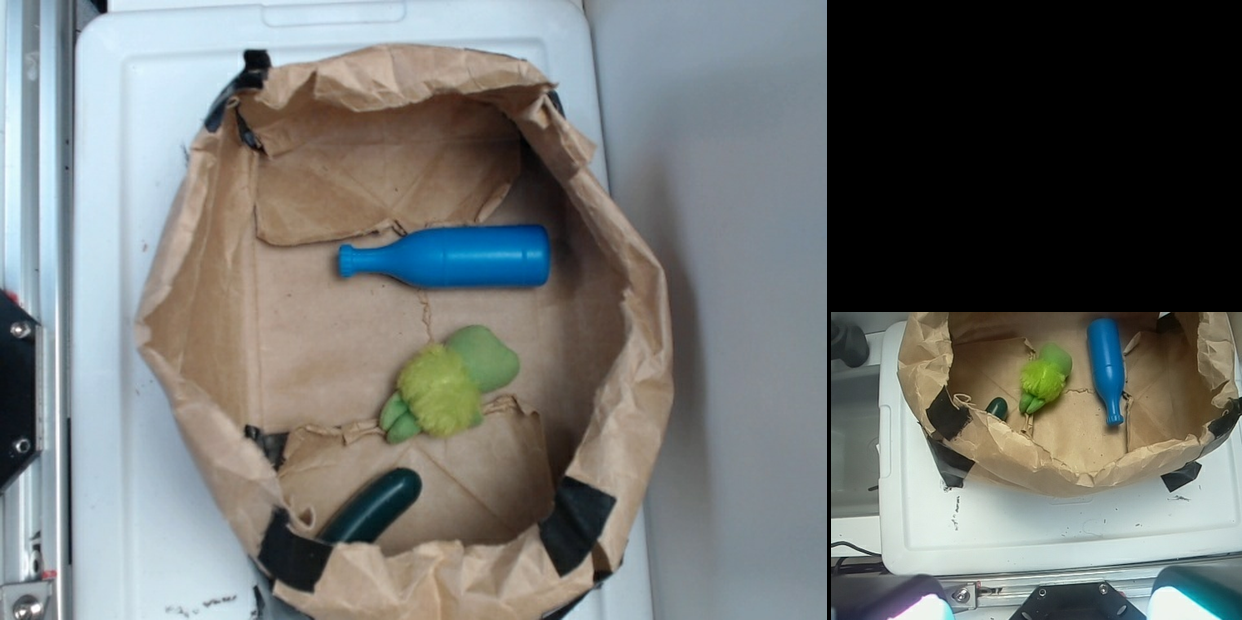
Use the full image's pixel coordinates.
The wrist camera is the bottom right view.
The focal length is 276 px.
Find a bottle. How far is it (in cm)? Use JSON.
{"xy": [1106, 363], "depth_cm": 27.5}
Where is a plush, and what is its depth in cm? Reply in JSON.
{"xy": [1043, 375], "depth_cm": 26.8}
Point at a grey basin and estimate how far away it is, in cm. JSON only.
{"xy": [833, 450], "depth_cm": 38.1}
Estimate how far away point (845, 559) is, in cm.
32.0
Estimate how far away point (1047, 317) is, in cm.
29.4
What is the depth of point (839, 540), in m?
0.320
